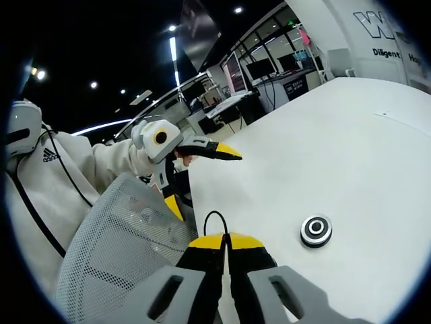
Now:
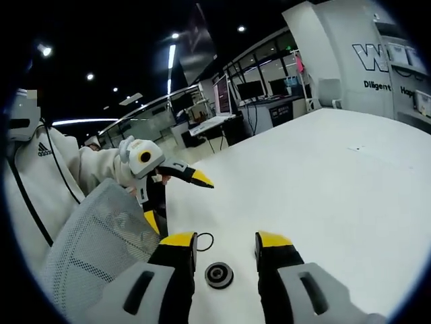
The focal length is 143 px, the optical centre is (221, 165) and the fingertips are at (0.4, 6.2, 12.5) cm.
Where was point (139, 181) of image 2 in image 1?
[158, 165]
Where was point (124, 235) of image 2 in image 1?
[148, 233]
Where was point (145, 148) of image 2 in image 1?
[159, 127]
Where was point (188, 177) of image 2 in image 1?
[211, 152]
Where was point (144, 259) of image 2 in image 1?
[172, 258]
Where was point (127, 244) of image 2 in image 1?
[151, 242]
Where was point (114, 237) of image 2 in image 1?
[135, 237]
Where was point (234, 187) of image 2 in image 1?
[263, 161]
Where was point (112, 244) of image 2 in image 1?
[133, 245]
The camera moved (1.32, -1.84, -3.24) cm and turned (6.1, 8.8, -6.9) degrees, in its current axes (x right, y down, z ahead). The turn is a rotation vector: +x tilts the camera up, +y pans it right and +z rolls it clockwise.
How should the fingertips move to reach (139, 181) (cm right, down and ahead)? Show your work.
Match in image 1: (158, 165)
Lens distortion: too large to triangulate
Depth ~ 26.8 cm
Right of the camera ~ -17.5 cm
Down from the camera ~ 3.3 cm
From the fingertips = (right, down, depth) - fingertips = (-17.5, 3.3, 26.8) - (0.4, 6.2, 12.5) = (-17.9, -2.9, 14.3) cm
Is that point where the fingertips would close? no
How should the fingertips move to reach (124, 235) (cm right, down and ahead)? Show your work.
Match in image 1: (148, 233)
Lens distortion: too large to triangulate
Depth ~ 19.9 cm
Right of the camera ~ -18.2 cm
Down from the camera ~ 13.2 cm
From the fingertips = (right, down, depth) - fingertips = (-18.2, 13.2, 19.9) - (0.4, 6.2, 12.5) = (-18.6, 7.0, 7.4) cm
Is that point where the fingertips would close? no
